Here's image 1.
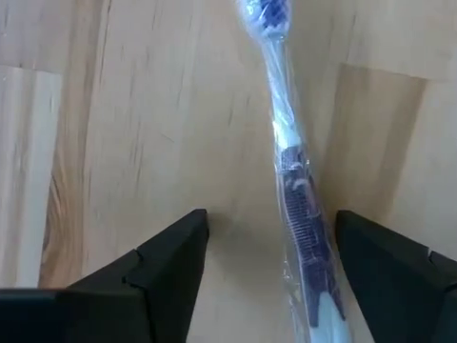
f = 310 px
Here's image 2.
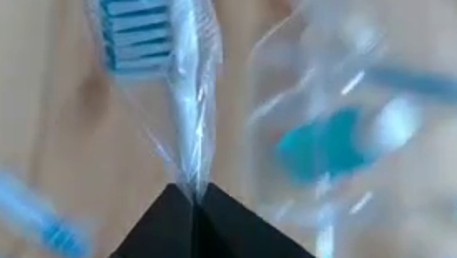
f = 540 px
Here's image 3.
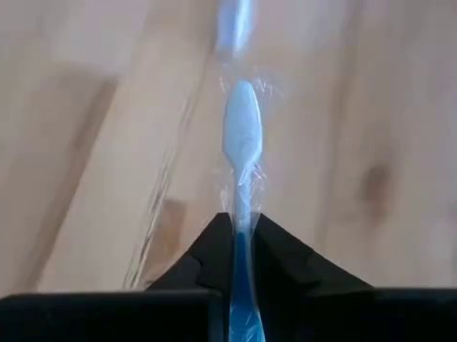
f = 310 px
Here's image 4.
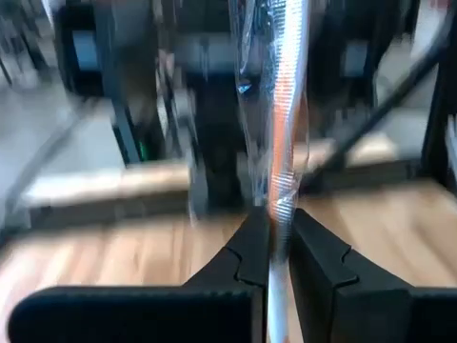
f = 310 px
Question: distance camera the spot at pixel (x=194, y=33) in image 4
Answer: Around 0.184 metres.

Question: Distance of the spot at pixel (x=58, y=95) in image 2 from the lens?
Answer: It's about 0.312 metres away.

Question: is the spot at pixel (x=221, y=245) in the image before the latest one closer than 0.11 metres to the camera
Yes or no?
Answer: yes

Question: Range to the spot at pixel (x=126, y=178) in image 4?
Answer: About 0.647 metres.

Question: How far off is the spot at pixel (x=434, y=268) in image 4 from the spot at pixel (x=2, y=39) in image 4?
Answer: I'd say 5.911 metres.

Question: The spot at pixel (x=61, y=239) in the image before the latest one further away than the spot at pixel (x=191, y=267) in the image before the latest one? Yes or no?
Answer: yes

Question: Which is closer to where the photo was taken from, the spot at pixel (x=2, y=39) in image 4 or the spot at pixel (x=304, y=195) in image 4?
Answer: The spot at pixel (x=304, y=195) in image 4, I think.

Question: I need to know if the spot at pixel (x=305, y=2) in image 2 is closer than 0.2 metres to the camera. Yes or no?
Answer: no

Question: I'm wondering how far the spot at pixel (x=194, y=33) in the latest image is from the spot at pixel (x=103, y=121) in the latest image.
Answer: Roughly 3.788 metres.

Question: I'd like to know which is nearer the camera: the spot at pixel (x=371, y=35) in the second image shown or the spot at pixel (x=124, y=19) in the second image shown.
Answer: The closer one is the spot at pixel (x=124, y=19) in the second image shown.

